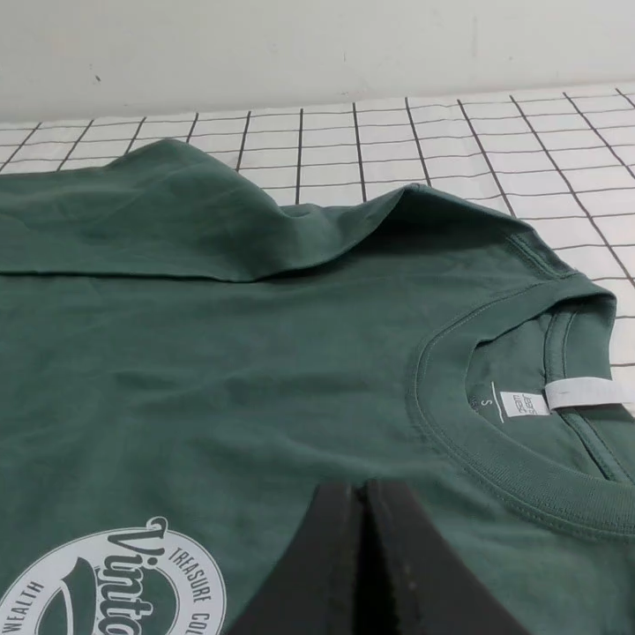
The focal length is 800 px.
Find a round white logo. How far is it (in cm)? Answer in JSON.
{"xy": [108, 583], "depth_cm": 29.6}
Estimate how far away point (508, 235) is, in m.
0.49
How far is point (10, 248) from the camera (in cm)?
49.9
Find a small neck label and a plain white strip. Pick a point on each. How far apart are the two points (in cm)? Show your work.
Small neck label: pixel (524, 403), depth ≈ 36.9 cm
Plain white strip: pixel (580, 392), depth ≈ 37.3 cm
Offset in the image plane ≈ 2.7 cm
Depth offset = 37.3 − 36.9 = 0.4 cm
Distance = √(offset in the image plane² + depth offset²) = √(2.7² + 0.4²) = 2.7 cm
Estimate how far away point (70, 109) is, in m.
0.75
